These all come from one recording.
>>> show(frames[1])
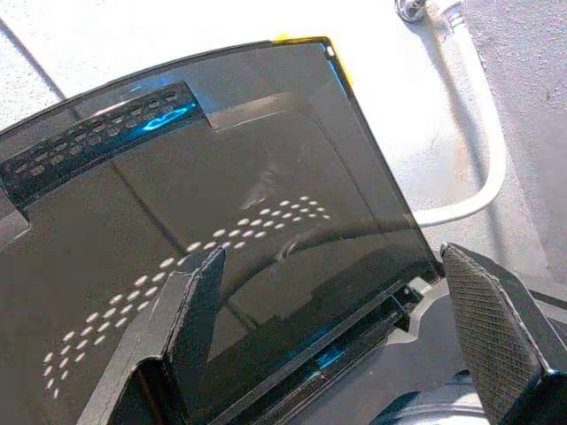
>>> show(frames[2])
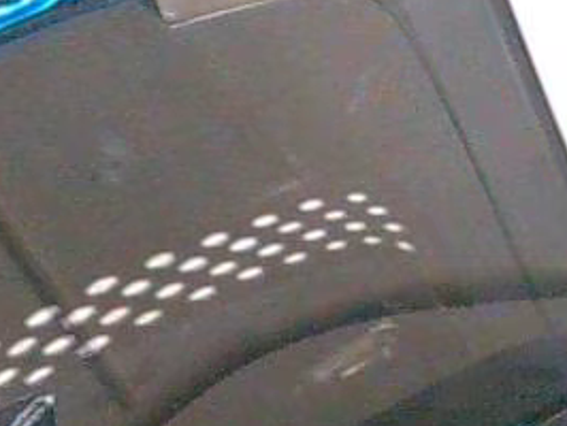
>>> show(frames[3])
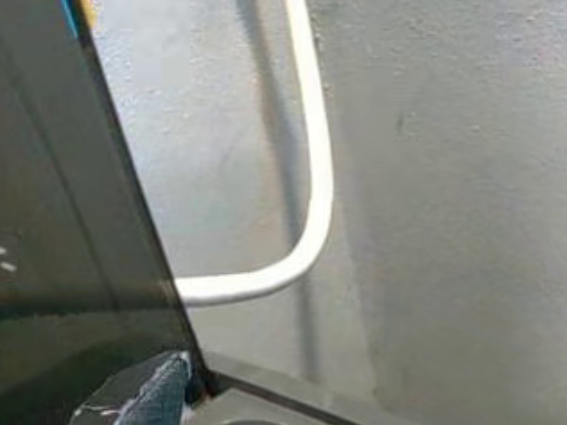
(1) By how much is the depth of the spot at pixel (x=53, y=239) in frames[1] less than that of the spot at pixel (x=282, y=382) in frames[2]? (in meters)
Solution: 0.090 m
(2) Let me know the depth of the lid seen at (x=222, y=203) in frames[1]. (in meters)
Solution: 0.298 m
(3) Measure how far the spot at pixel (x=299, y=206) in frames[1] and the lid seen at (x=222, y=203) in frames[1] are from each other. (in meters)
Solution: 0.072 m
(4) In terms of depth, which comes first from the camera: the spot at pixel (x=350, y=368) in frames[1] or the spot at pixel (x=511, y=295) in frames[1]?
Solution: the spot at pixel (x=511, y=295) in frames[1]
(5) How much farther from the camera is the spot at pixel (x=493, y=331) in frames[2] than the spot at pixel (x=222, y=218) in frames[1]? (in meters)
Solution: 0.064 m
